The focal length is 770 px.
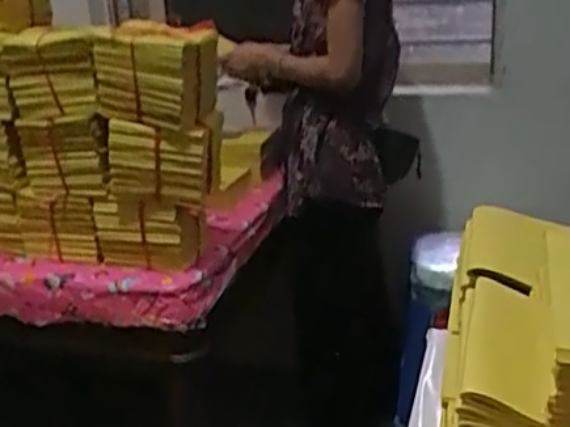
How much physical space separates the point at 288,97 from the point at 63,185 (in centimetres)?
57.4

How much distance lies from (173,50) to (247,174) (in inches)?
26.69

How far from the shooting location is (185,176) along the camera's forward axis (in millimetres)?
1271

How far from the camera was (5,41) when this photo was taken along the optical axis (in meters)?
1.272

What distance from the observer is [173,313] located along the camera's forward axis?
4.345ft

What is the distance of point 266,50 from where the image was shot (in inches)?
66.47

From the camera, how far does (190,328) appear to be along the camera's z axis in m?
1.322

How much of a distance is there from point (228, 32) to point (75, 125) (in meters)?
0.764

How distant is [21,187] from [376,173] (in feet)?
2.580

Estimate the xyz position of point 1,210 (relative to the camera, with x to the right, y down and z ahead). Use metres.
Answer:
(-0.535, -0.006, 1.437)

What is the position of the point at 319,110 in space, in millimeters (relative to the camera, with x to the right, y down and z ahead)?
(73, -220, 1634)

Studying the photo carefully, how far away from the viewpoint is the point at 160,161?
1.266 m

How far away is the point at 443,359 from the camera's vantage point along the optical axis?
87.1 centimetres

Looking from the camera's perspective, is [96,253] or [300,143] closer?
[96,253]

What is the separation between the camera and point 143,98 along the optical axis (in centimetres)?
119.4

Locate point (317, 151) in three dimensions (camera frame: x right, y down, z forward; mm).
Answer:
(73, -139, 1710)

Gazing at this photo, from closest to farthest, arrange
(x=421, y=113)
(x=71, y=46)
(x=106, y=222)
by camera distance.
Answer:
1. (x=71, y=46)
2. (x=106, y=222)
3. (x=421, y=113)

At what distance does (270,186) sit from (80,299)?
0.670m

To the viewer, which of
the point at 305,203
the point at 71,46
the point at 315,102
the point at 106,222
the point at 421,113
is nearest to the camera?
the point at 71,46

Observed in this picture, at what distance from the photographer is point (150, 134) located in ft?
4.034

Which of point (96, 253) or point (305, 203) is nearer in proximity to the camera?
point (96, 253)

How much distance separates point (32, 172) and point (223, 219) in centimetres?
41.5
